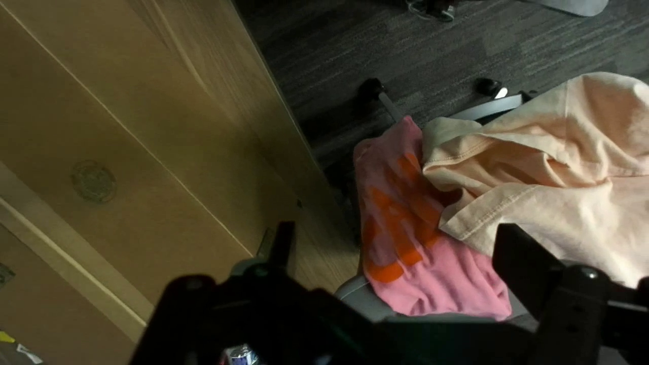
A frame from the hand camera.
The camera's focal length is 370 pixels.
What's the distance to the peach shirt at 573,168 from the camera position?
I'd estimate 28.6 centimetres.
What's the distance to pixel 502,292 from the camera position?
I'd estimate 34.9 centimetres.
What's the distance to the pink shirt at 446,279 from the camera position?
I'd estimate 33.0 centimetres.
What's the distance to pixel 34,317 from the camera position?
I'd estimate 49.4 centimetres.
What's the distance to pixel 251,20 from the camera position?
I'd estimate 129.7 centimetres.
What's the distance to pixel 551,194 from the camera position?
I'd estimate 27.4 centimetres.
